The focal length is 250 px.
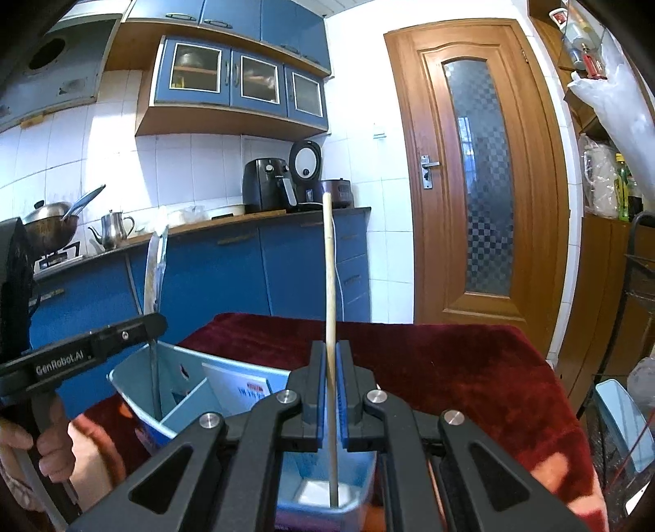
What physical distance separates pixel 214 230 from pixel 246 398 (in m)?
0.684

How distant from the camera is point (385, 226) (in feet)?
4.604

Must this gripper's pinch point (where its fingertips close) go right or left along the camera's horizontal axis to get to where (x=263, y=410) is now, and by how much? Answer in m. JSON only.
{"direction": "left", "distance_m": 0.020}

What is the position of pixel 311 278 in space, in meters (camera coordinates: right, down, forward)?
(-0.074, -0.024, 1.122)

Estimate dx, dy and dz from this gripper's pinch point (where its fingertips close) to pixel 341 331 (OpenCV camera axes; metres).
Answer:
(0.020, 0.039, 0.271)

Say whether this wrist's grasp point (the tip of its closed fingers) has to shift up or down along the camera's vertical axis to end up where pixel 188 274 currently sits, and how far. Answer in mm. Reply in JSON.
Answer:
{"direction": "up", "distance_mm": 65}

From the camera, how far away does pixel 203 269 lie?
0.701 m

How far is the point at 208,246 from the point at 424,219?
104.4 centimetres

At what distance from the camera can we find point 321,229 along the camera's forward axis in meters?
1.135

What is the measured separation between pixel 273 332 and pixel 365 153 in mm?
1281

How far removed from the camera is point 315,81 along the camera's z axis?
121.8cm

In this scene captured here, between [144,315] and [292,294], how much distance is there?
0.880 meters

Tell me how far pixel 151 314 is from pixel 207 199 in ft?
3.978

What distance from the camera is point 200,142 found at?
1.050 meters

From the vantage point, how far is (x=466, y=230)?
3.647 ft

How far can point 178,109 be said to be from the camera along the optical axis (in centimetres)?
69.3

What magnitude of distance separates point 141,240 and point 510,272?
1.504 m

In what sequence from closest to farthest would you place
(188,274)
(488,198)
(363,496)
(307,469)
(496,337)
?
(363,496) < (307,469) < (496,337) < (188,274) < (488,198)

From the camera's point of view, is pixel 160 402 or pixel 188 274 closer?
pixel 160 402

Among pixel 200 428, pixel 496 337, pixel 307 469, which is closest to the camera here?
pixel 200 428

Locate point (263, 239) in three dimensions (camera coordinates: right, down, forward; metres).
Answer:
(-0.235, -0.163, 0.880)

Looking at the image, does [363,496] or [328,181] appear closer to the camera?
[363,496]

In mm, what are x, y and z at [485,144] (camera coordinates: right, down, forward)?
(771, -684, 911)

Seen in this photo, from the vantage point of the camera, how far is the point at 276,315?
3.207 ft

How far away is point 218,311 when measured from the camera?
2.496 feet

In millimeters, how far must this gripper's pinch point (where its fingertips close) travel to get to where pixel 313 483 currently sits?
136

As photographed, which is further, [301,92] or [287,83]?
[301,92]
